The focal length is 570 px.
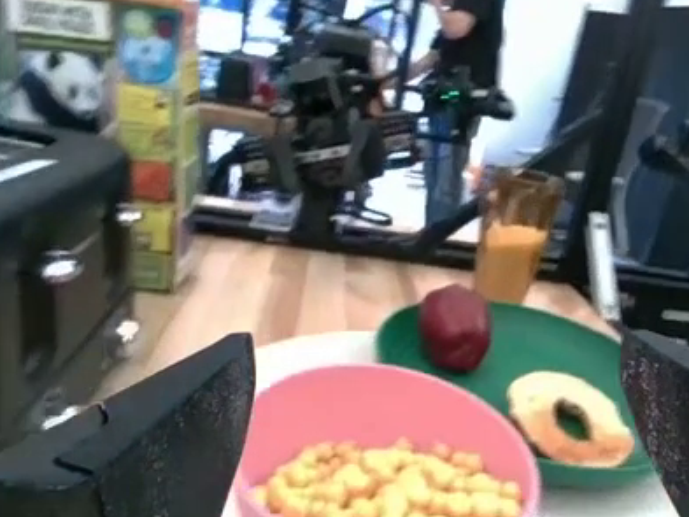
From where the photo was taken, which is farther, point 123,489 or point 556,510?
point 556,510

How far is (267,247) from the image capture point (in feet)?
2.423

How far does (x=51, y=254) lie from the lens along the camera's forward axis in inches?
11.40

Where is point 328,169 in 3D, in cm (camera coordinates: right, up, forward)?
(-1.5, 9.1, 58.2)

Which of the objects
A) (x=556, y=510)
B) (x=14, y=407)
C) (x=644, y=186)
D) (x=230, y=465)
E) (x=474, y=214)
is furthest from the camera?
(x=644, y=186)

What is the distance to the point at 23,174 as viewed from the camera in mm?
302

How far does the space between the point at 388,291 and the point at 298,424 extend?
1.146 ft

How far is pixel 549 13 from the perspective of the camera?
3.794m

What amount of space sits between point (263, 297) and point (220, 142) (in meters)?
1.876

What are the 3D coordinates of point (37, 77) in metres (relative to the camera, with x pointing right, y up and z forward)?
(-0.261, 0.154, 0.503)

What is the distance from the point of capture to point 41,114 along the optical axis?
515mm

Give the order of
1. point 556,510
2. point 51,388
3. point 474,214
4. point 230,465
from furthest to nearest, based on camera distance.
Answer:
1. point 474,214
2. point 556,510
3. point 51,388
4. point 230,465

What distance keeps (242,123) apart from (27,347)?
2123 millimetres

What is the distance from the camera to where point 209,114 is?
7.639 ft

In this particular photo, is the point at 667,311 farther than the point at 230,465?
Yes

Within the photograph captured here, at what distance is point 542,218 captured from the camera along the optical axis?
625mm

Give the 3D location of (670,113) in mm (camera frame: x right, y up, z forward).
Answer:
(2009, 897, 3338)

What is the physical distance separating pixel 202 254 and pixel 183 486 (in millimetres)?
624

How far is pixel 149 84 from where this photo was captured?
0.498 metres

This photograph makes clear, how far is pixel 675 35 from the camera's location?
133.33 inches

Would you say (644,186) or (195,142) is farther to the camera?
(644,186)

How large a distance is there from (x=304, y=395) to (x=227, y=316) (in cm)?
23.7

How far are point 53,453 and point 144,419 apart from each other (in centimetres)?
1.1
